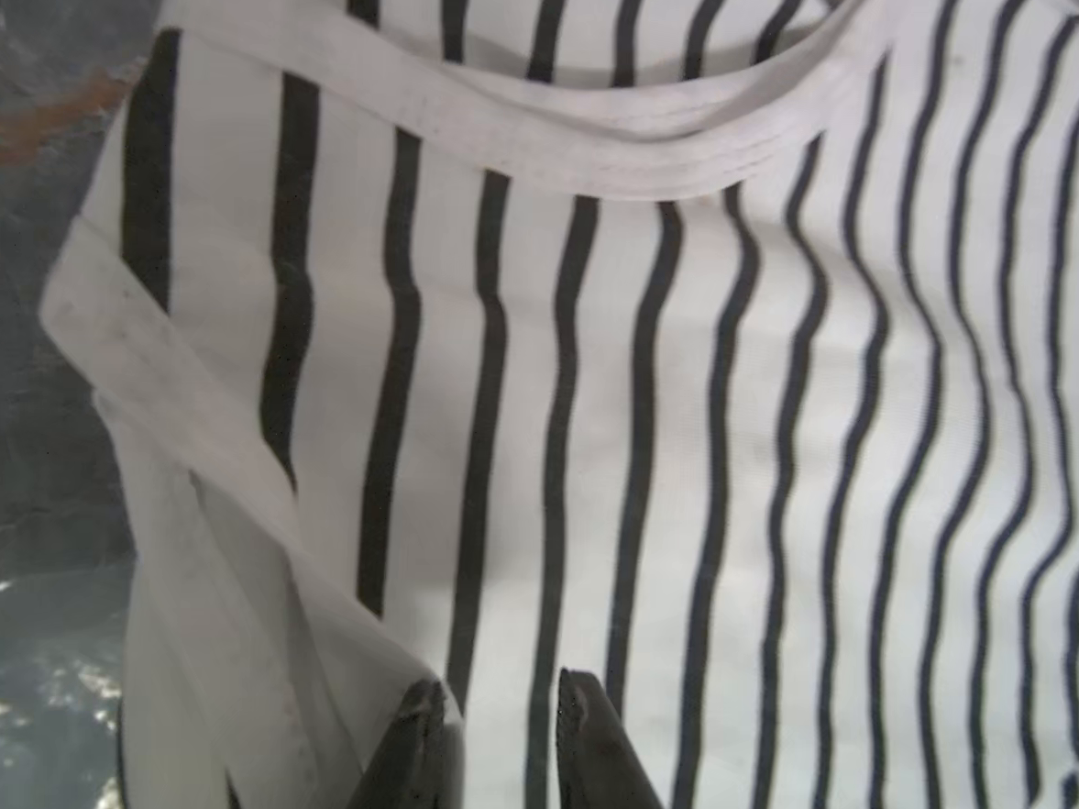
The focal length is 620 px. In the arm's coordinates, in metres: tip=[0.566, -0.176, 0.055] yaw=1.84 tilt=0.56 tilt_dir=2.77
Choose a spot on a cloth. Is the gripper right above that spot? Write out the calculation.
Cloth: at (673, 417)
Going straight down, the gripper lands at: (457, 659)
Offset right in the picture ≈ 0.047 m
Offset up in the picture ≈ 0.042 m
Picture right, in the arm's axes = (cos(yaw), sin(yaw)) = (cos(1.84), sin(1.84)) = (-0.266, 0.964)
Picture up, in the arm's axes = (-sin(yaw), cos(yaw)) = (-0.964, -0.266)
Move = offset right * picture right + offset up * picture up = 0.047 * (-0.266, 0.964) + 0.042 * (-0.964, -0.266) = (-0.053, 0.034) m
New position = tip + move = (0.566, -0.176) + (-0.053, 0.034) = (0.513, -0.142) m
Length of the move = sqrt((-0.053)^2 + 0.034^2) = 0.063 m
Lined up (within 0.02 m)? 0.063 >= 0.02, so no
